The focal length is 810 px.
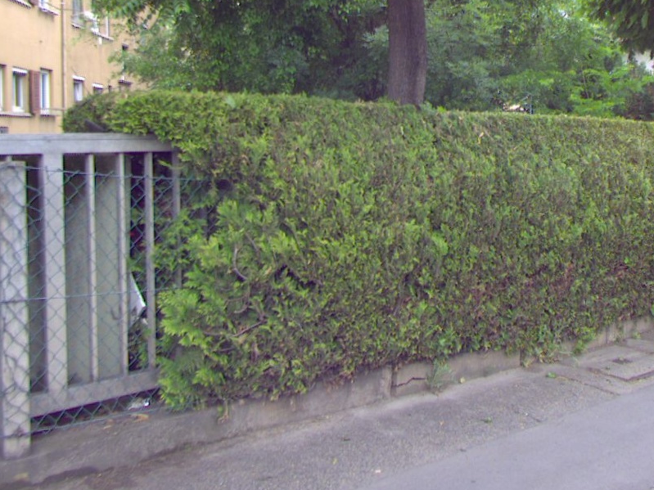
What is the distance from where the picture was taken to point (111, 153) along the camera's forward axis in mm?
3631

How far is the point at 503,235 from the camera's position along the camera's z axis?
4890 millimetres

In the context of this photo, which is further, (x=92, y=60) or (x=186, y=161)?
(x=92, y=60)

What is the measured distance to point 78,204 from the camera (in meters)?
3.52

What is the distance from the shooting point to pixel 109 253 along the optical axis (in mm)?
3695

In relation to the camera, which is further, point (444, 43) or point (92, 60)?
point (92, 60)

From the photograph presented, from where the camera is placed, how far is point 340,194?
400 centimetres

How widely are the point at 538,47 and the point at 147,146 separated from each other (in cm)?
1116

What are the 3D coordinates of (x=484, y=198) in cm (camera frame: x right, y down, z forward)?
(93, -27, 474)

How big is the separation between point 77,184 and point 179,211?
18.2 inches

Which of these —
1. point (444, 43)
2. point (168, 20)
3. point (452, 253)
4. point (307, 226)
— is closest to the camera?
point (307, 226)

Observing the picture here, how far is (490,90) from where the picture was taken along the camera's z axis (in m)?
11.7

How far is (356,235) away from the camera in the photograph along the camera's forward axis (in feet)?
13.4

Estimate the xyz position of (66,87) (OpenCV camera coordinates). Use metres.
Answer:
(-8.30, -4.83, 25.89)

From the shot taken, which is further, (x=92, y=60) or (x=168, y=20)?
(x=92, y=60)

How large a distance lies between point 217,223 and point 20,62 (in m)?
20.1

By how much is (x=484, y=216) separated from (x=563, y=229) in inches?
32.5

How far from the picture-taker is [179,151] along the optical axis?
3.62m

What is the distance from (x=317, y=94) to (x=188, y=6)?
7.96 metres

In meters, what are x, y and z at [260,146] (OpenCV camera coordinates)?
(-0.30, -0.44, 3.75)

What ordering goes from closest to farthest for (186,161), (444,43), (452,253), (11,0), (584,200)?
(186,161)
(452,253)
(584,200)
(444,43)
(11,0)

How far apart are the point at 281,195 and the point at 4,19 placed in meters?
19.3

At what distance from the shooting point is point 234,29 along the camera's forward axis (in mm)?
12573
